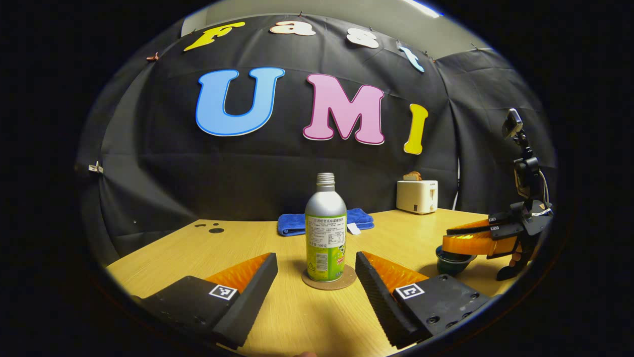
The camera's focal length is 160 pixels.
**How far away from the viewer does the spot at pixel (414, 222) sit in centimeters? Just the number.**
50.3

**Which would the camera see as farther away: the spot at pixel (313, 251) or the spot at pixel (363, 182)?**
spot at pixel (363, 182)

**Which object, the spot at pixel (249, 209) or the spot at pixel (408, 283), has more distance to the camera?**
spot at pixel (249, 209)

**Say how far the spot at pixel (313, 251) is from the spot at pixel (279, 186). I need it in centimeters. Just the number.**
37.6

